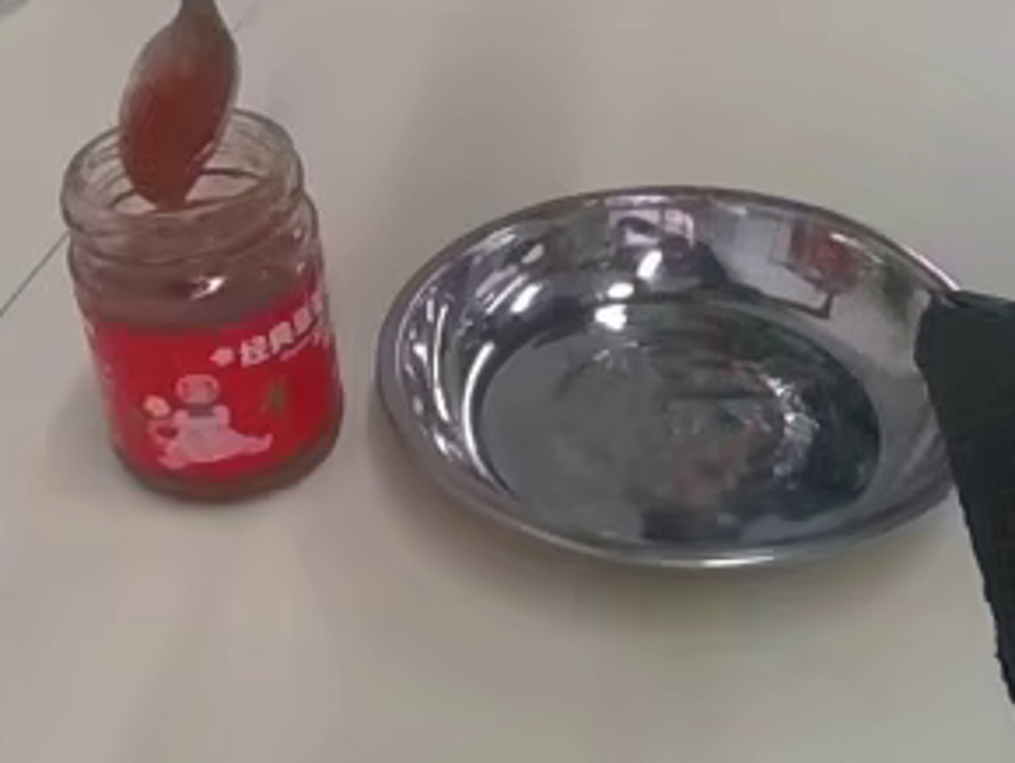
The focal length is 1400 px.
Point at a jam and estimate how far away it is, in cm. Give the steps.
Position in the image: (204, 288)
Endpoints: (88, 331), (323, 292)
Apparent size = sqrt((323 - 88)**2 + (331 - 292)**2) = 238 px
Actual size ~ 5.2 cm
Depth = focal length * actual size / apparent size = 1400 * 5.2 / 238 = 30.6 cm
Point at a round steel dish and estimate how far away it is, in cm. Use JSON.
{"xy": [656, 376], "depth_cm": 34.0}
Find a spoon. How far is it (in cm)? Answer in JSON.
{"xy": [180, 85], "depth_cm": 27.9}
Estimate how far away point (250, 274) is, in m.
0.29
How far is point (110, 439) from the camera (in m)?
0.33
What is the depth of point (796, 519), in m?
0.29
